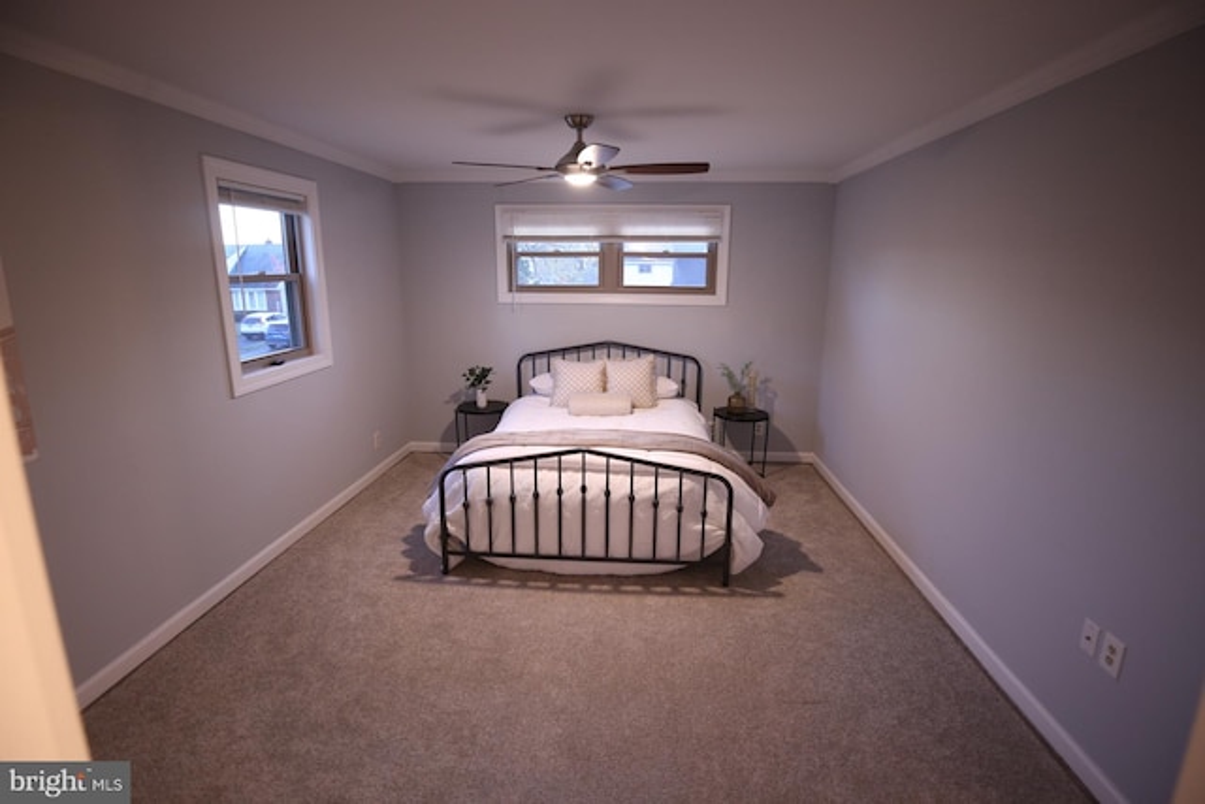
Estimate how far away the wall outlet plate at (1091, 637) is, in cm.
200.6
